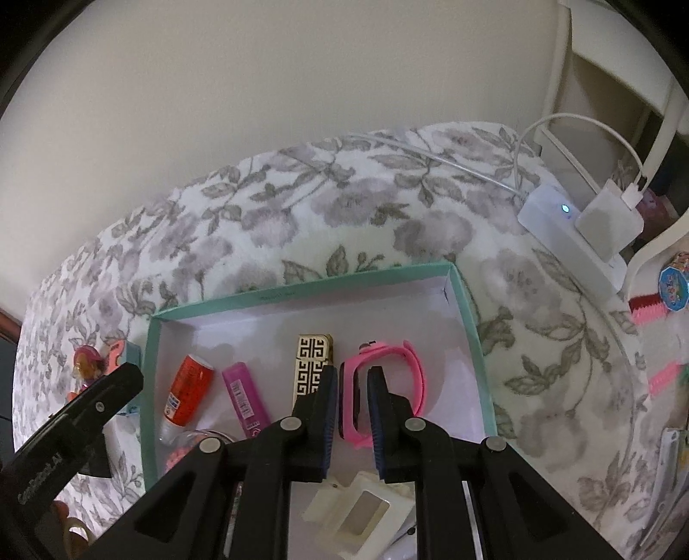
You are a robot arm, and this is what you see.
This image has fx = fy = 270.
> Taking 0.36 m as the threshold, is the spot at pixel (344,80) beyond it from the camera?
no
